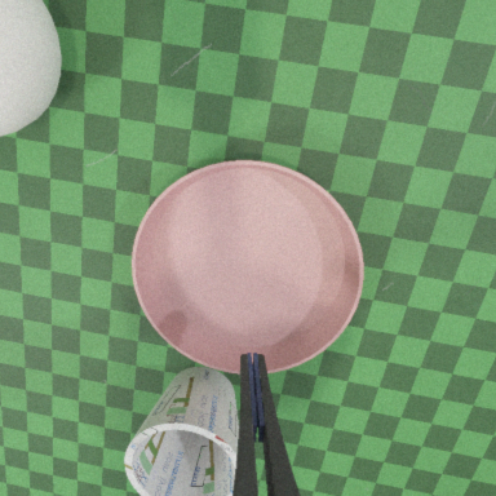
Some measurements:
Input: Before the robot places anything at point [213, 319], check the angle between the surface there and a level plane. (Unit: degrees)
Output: approximately 0°
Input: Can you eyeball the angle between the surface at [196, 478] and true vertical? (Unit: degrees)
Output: approximately 9°
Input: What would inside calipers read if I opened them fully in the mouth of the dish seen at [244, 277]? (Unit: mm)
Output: approximately 88 millimeters
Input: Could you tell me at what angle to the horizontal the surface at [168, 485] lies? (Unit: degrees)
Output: approximately 81°
